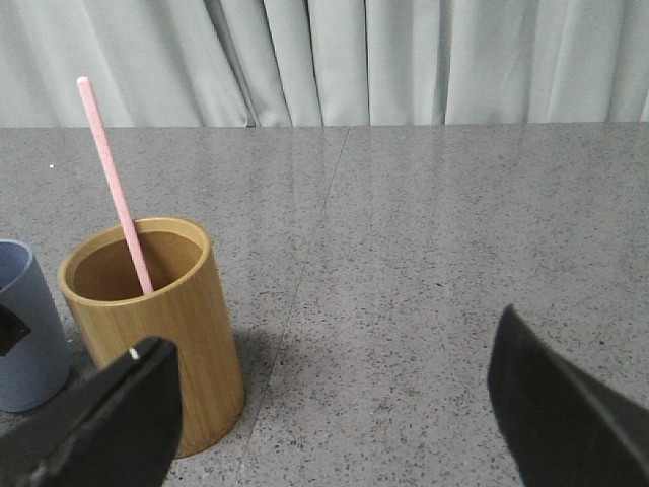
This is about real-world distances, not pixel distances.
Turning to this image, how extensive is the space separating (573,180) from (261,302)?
380 millimetres

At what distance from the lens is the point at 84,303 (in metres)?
0.25

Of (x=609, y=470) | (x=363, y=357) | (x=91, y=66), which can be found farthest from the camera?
(x=91, y=66)

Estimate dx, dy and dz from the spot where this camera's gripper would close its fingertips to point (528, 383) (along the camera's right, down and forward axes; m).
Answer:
(0.036, -0.003, -0.022)

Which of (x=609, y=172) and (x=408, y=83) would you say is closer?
(x=609, y=172)

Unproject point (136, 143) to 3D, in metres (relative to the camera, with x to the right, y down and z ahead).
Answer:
(-0.278, -0.132, 0.754)

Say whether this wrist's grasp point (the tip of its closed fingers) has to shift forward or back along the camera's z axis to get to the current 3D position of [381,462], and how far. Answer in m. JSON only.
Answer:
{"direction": "forward", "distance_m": 0.187}

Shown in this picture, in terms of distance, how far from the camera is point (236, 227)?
53.7cm

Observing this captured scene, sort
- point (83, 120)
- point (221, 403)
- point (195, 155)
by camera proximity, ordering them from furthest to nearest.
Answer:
1. point (83, 120)
2. point (195, 155)
3. point (221, 403)

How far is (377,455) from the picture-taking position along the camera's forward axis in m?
0.31

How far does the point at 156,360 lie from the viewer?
102mm

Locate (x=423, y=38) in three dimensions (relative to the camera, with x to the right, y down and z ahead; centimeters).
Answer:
(13.7, -26.0, 67.5)

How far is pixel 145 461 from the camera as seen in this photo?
0.320ft

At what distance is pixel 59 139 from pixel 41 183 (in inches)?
6.04

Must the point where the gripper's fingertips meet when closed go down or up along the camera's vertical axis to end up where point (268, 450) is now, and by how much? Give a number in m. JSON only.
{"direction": "down", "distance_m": 0.106}

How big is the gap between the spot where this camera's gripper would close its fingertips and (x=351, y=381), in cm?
25.0

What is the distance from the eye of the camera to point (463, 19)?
0.64 m

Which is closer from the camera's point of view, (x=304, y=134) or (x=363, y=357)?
(x=363, y=357)

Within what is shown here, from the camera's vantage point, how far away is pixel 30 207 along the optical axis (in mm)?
612

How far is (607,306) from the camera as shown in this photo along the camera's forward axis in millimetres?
396

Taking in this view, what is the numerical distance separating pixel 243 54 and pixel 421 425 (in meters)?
0.57

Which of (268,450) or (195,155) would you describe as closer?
(268,450)

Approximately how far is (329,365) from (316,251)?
146 millimetres

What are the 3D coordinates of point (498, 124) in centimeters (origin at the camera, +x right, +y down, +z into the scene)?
(25.0, -15.2, 71.0)

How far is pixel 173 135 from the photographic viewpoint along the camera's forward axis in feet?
2.52

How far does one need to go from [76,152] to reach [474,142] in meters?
0.57

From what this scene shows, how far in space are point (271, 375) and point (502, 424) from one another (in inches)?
10.86
